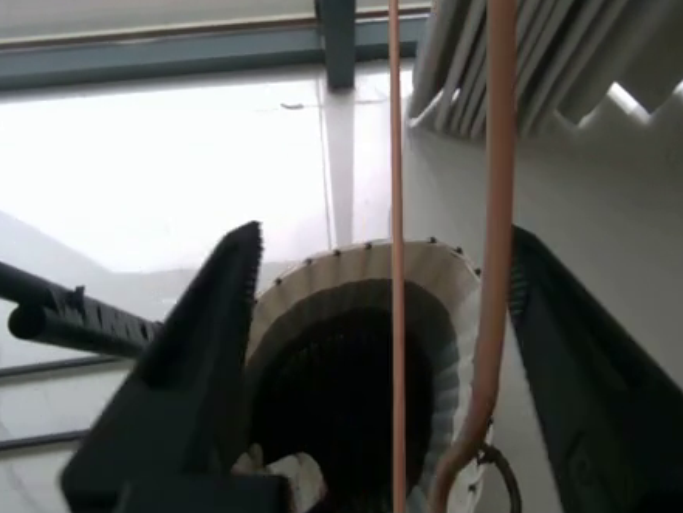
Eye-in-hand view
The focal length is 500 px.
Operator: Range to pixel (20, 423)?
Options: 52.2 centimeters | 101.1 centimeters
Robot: 101.1 centimeters
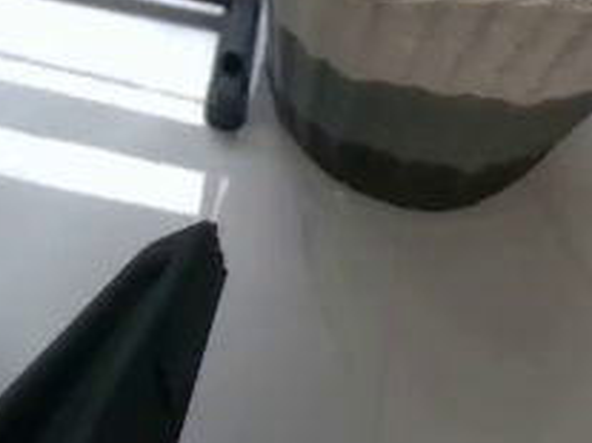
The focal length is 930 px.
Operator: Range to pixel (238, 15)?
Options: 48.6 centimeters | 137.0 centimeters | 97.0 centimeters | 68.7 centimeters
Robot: 97.0 centimeters
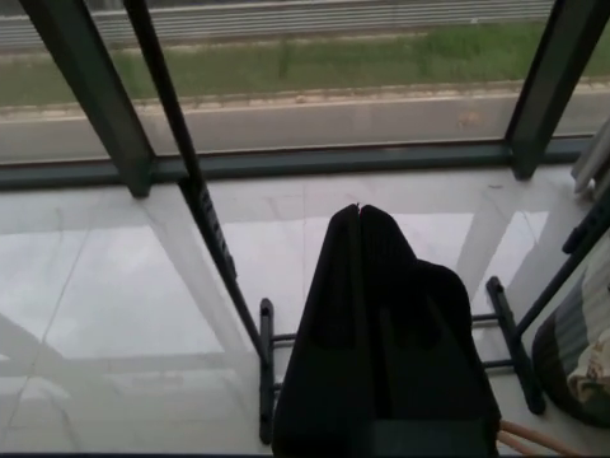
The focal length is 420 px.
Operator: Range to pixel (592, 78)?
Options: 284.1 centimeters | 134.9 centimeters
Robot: 134.9 centimeters
